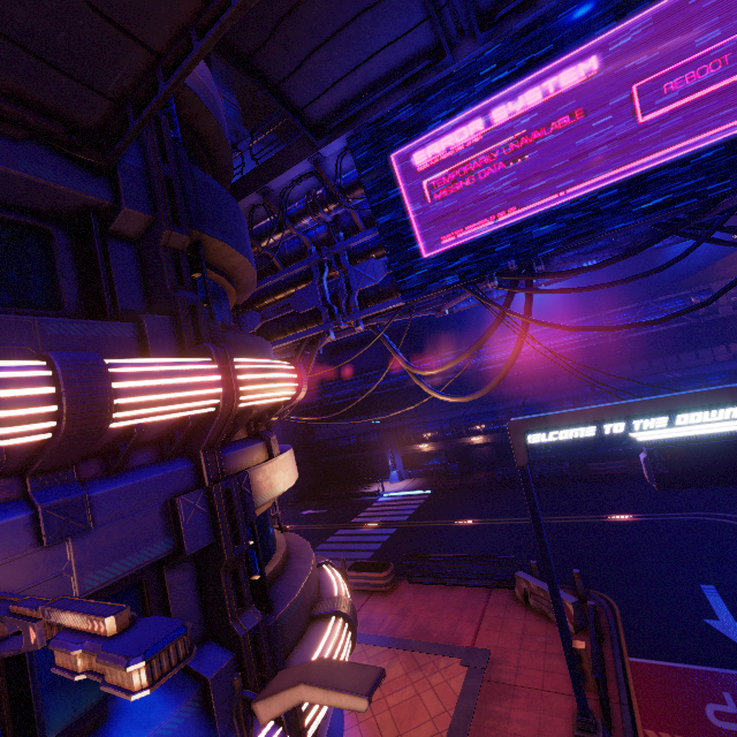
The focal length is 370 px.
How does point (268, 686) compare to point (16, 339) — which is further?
point (16, 339)

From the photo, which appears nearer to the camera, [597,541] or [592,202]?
[592,202]

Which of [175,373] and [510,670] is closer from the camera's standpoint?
[175,373]

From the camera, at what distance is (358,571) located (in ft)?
55.1

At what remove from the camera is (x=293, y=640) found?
6.02 meters

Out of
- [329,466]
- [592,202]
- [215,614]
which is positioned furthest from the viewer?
[329,466]

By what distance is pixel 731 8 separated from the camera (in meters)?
6.16

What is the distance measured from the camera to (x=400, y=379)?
33188mm

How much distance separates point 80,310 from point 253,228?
8.62m

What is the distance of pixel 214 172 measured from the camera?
9070 millimetres

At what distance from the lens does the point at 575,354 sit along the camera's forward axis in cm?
2916

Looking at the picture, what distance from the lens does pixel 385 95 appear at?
8.84 meters

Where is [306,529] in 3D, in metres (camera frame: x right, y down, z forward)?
(-4.59, 11.97, 27.45)

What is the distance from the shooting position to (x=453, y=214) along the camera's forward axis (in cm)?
888

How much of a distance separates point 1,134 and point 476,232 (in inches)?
322

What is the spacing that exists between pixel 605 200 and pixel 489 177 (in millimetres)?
2418

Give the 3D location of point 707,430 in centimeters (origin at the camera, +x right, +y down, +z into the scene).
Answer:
(595, 108, 646)

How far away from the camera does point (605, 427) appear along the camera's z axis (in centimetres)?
718

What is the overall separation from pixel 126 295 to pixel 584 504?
23.8 metres

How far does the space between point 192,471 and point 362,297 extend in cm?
753

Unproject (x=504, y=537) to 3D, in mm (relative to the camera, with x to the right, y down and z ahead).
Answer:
(7065, 8734, 19078)

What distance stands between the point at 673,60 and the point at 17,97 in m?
10.0

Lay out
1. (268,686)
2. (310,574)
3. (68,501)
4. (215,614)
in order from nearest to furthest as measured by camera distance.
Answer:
(268,686) < (68,501) < (215,614) < (310,574)
